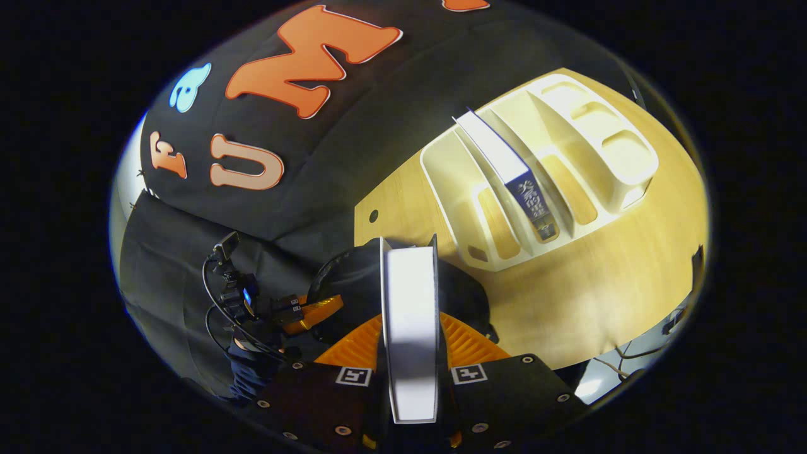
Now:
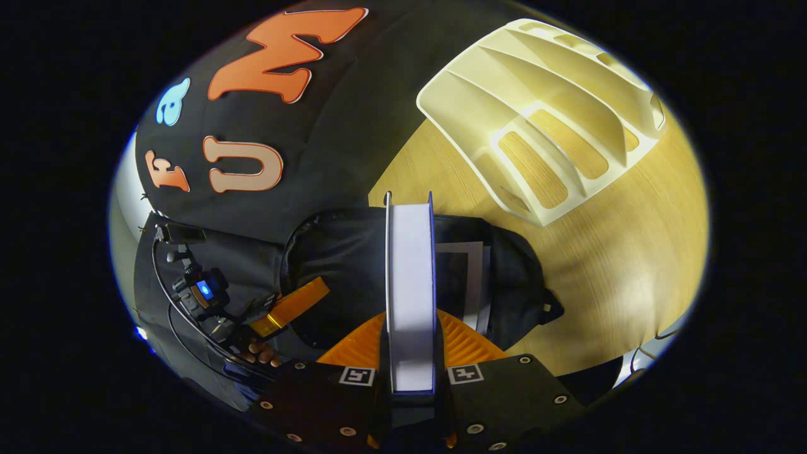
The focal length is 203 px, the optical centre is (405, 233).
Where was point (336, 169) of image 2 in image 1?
[330, 182]
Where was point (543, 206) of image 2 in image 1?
[499, 256]
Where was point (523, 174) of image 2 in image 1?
[490, 226]
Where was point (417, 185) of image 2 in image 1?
[402, 212]
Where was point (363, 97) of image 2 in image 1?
[371, 124]
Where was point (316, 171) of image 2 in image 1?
[312, 182]
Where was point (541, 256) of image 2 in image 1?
[489, 293]
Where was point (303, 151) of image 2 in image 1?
[305, 163]
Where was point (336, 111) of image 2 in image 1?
[343, 133]
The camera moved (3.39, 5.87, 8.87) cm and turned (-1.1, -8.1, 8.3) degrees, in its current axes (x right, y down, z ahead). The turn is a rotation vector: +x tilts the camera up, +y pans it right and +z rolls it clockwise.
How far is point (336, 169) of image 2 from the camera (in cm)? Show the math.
Match in image 1: (330, 182)
Lens distortion: too large to triangulate
Estimated depth: about 65.5 cm
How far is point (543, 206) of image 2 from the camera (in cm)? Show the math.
Match in image 1: (499, 256)
Lens distortion: too large to triangulate
Estimated depth: about 25.2 cm
